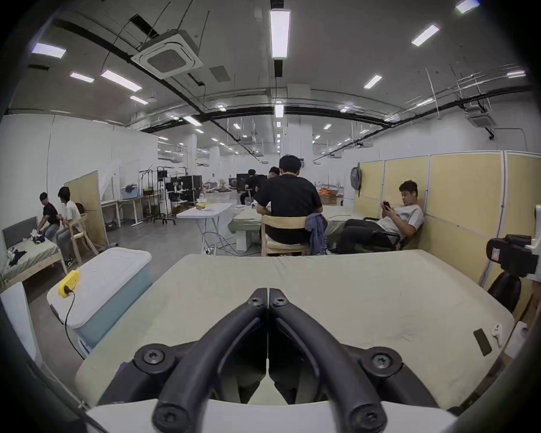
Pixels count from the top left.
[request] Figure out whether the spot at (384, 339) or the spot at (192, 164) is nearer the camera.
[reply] the spot at (384, 339)
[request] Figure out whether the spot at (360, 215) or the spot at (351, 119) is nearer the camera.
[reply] the spot at (360, 215)
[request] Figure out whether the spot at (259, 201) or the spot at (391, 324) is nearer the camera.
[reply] the spot at (391, 324)
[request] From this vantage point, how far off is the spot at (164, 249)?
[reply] 7.6 feet
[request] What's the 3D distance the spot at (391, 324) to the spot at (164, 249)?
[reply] 9.5 feet
